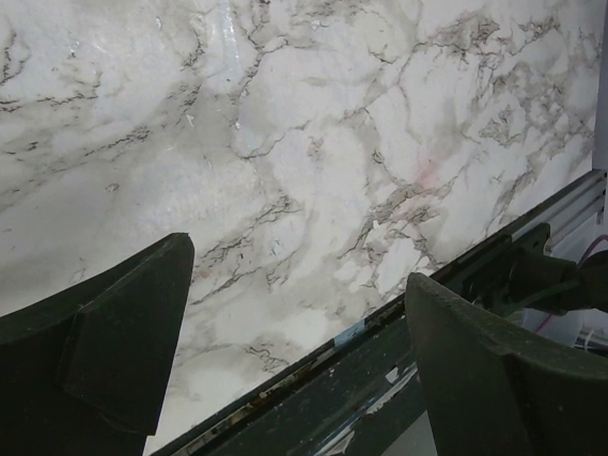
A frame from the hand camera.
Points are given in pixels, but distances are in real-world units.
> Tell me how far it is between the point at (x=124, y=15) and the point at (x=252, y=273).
They're about 15.0 cm apart.
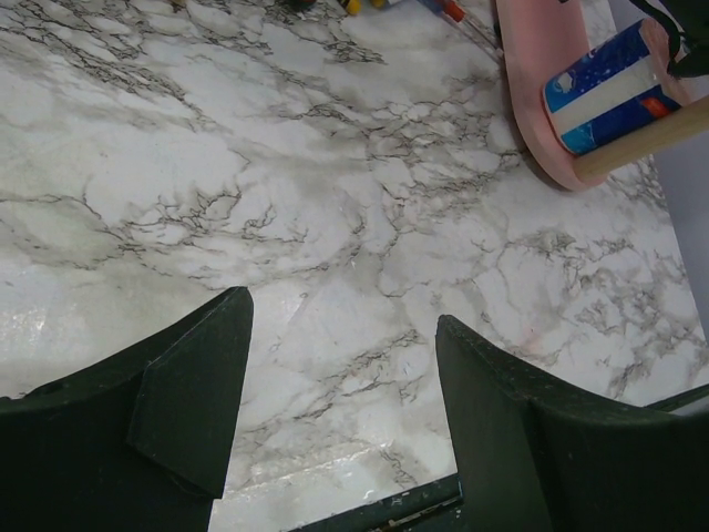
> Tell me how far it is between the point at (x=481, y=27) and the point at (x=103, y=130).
They're about 45.7 cm apart.
